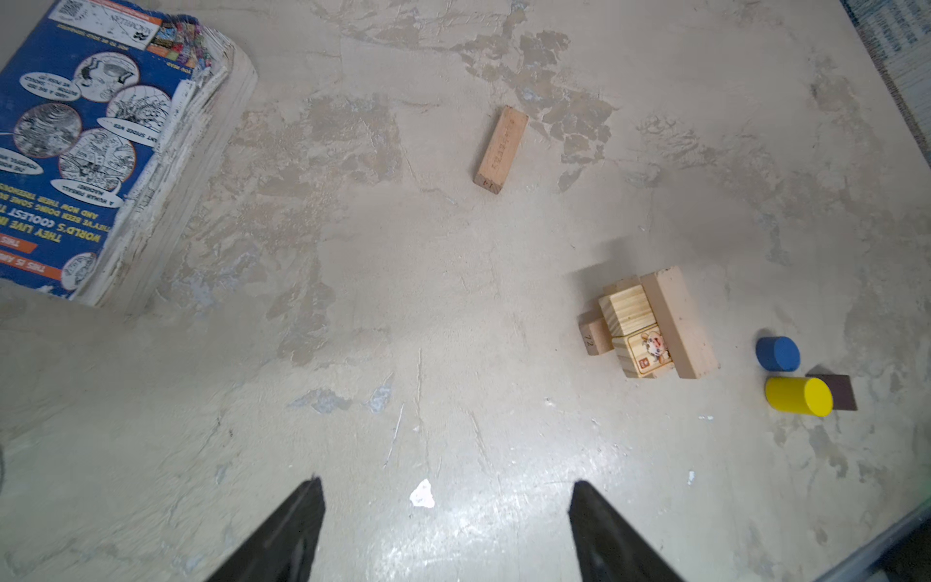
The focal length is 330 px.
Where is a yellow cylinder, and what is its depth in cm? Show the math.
Pixel: (799, 396)
Edges: (799, 378), (799, 413)
Size in pixels = 413 − 378 = 35 px
Actual size ≈ 2.9 cm
Distance = focal length × actual size ÷ size in pixels = 330 × 2.9 ÷ 35 = 27.3 cm
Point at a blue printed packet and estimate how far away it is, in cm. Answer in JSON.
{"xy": [85, 151], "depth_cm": 20.9}
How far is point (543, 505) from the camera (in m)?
0.246
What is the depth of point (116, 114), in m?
0.217
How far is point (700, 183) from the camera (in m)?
0.343
